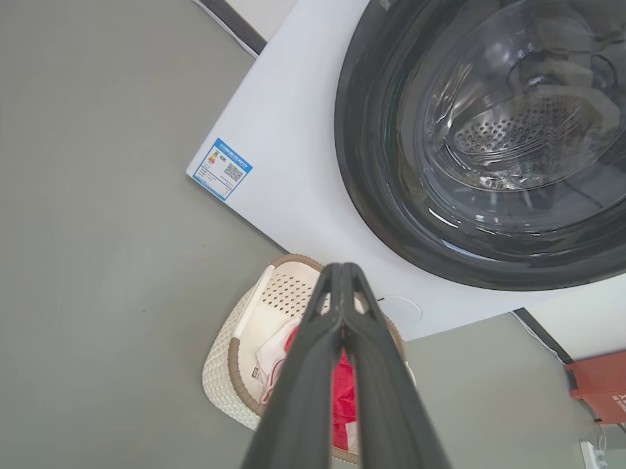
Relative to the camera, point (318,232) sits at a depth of 59.4 cm.
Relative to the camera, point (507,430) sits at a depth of 89.8 cm.
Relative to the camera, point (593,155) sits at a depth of 37.6 cm.
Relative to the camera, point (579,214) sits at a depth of 40.8 cm.
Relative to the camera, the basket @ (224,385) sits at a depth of 40.0 cm.
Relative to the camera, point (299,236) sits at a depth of 61.7 cm.
